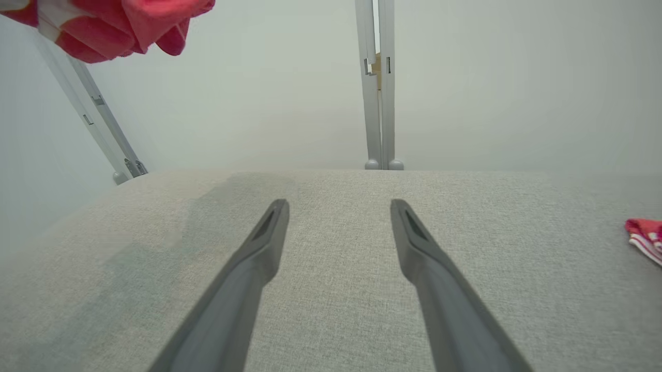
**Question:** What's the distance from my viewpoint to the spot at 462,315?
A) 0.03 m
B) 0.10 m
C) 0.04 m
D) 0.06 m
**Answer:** D

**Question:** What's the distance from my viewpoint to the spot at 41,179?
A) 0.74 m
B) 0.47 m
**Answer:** A

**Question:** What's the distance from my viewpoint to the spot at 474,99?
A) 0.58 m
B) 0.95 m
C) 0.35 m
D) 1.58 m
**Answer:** A

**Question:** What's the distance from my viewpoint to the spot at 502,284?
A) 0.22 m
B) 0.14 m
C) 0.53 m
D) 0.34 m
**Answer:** A

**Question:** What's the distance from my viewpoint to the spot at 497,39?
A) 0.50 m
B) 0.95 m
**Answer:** A

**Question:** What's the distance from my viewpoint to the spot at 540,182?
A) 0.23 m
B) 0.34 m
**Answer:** B

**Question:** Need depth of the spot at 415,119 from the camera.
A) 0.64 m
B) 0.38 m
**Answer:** A

